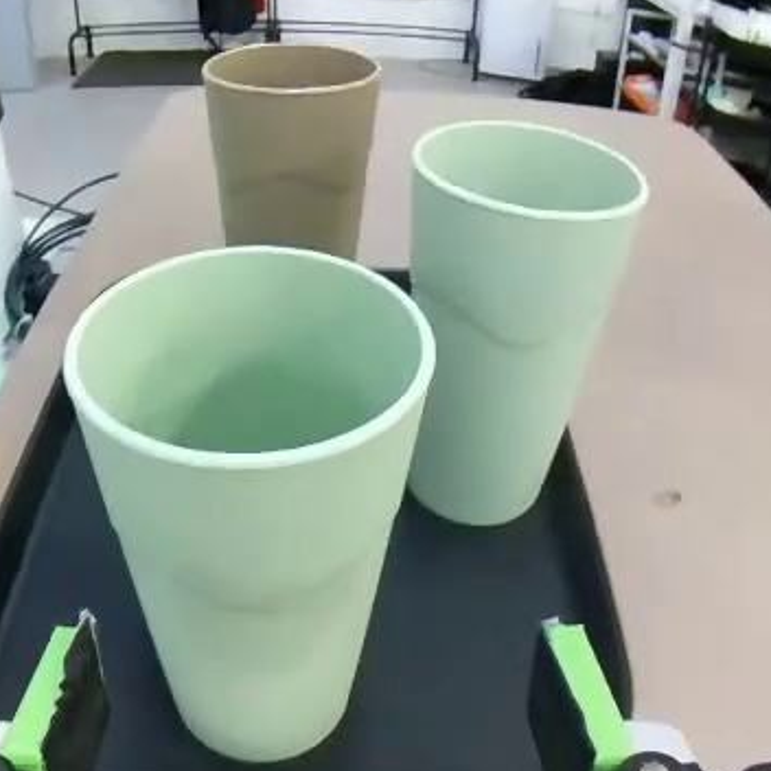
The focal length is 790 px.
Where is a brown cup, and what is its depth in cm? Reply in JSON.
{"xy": [292, 110], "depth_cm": 32.9}
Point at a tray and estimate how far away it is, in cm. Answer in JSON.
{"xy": [430, 745], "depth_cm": 26.9}
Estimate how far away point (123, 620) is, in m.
0.310
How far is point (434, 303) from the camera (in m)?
0.286
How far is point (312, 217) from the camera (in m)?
0.372
